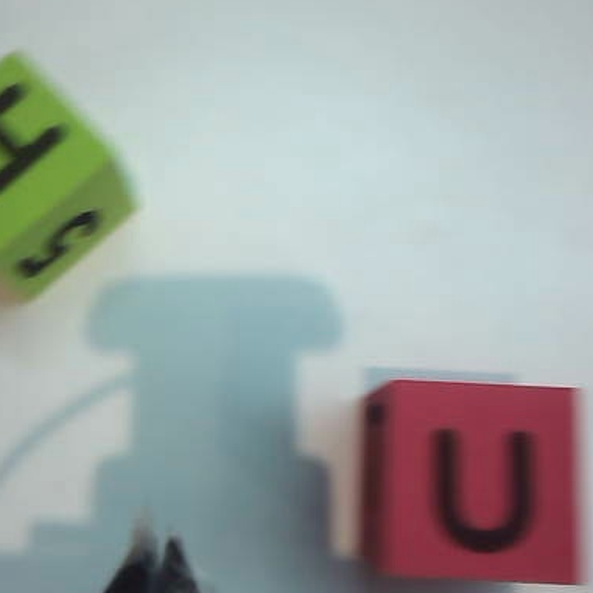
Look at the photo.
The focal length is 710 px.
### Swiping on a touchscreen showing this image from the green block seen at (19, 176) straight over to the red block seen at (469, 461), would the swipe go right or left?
right

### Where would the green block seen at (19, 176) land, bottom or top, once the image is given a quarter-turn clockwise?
top

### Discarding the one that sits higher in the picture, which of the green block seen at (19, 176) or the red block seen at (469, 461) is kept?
the red block

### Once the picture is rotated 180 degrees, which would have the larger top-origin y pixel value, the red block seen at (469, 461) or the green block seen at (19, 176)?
the green block

